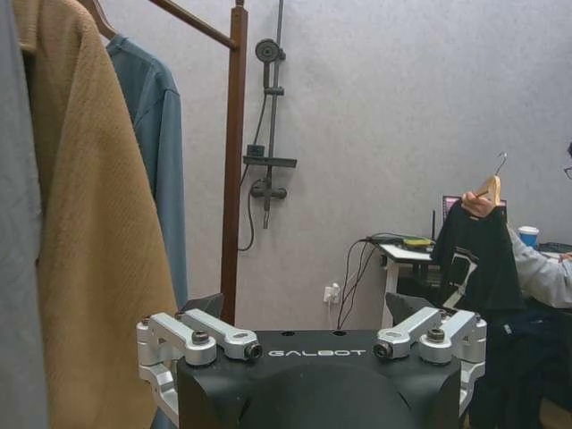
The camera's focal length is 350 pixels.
Which sits closer to the camera, pixel [469, 241] or pixel [494, 387], in this frame?
pixel [469, 241]
Compared with pixel [525, 349], is pixel [290, 326] closer to the camera? (yes/no)
no
Determine whether pixel [54, 30] or pixel [339, 267] is closer to the camera.
pixel [54, 30]
what depth is pixel [62, 299] at
Measure in centimeters. Just the number.
36.7
How long would a straight line from pixel [339, 267] to pixel [290, 326] be, in centimeters? Just the number.
44.1
